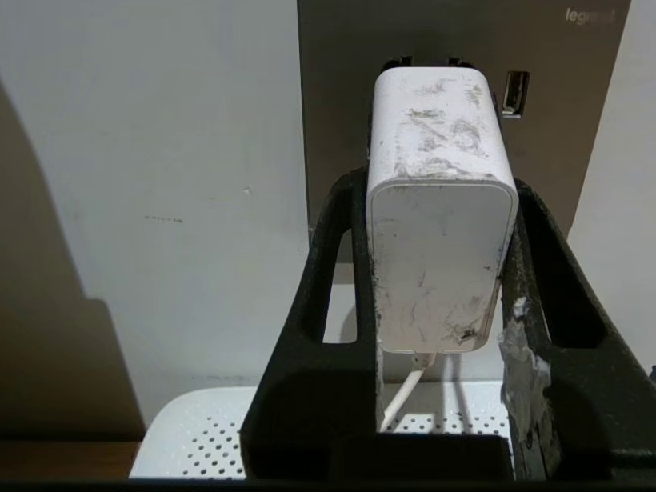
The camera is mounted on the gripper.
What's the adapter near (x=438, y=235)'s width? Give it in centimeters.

3.0 centimeters

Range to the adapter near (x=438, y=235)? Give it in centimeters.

10.6 centimeters

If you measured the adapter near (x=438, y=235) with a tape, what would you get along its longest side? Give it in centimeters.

7.0 centimeters

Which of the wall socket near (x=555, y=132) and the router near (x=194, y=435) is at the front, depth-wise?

the wall socket

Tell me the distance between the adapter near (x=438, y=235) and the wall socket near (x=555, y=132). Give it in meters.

0.070 meters

